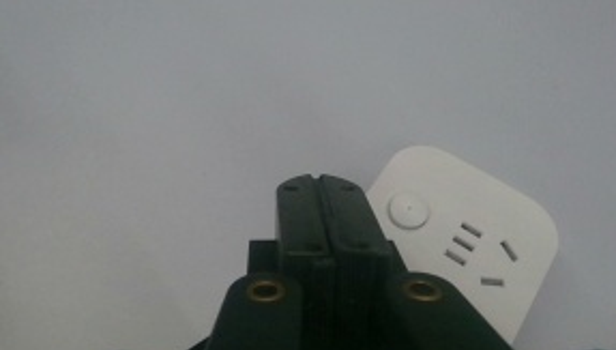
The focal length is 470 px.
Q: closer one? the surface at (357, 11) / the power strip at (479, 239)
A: the power strip at (479, 239)
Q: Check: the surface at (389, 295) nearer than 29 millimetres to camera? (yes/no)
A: no
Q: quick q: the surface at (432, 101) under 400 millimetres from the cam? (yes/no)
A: yes
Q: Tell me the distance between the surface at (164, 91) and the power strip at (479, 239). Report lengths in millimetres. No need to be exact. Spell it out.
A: one hundred sixty-five millimetres
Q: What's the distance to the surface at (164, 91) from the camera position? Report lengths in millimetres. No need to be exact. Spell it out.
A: two hundred thirty-eight millimetres
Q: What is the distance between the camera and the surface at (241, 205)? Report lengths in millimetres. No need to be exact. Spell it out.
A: two hundred ten millimetres
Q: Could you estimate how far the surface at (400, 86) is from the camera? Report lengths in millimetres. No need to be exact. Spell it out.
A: two hundred forty-six millimetres
